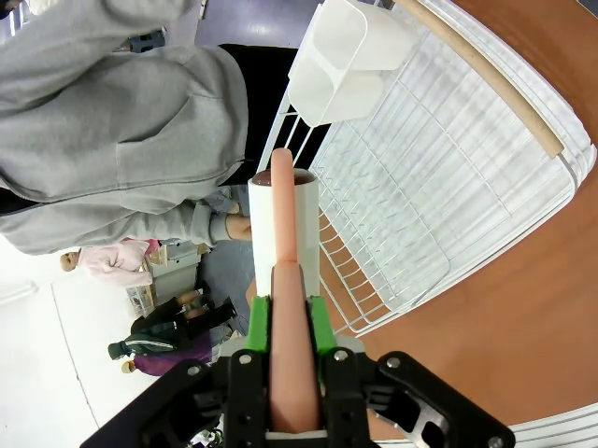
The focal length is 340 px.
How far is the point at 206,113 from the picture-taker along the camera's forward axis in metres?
0.587

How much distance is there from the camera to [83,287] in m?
4.798

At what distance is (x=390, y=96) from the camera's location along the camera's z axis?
461mm

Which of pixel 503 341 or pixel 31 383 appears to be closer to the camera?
pixel 503 341

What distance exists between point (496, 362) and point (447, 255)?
184mm

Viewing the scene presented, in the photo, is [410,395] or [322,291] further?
[322,291]

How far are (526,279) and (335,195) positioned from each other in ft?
1.231

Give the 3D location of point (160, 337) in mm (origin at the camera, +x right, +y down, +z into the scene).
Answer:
(-1678, 1284, 3703)

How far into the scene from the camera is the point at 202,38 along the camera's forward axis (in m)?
2.622

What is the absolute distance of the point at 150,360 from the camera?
369.0 cm

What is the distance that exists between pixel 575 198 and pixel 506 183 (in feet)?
0.296

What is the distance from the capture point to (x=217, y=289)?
476.9cm

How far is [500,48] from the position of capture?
0.966 ft

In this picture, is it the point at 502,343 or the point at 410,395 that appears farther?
the point at 502,343

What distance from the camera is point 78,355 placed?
168.78 inches

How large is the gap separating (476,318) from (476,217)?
153mm

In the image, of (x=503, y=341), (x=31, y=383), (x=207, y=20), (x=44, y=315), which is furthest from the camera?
(x=44, y=315)

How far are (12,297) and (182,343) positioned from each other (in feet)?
11.041

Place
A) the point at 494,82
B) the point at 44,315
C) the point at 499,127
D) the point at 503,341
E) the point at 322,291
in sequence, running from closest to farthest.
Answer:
1. the point at 494,82
2. the point at 499,127
3. the point at 503,341
4. the point at 322,291
5. the point at 44,315

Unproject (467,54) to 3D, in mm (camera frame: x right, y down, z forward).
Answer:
(131, -137, 216)

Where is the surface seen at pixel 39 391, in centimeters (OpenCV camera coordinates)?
(-405.9, 251.2, 370.9)

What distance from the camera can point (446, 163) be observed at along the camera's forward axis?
0.419 metres

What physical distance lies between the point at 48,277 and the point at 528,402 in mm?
6149
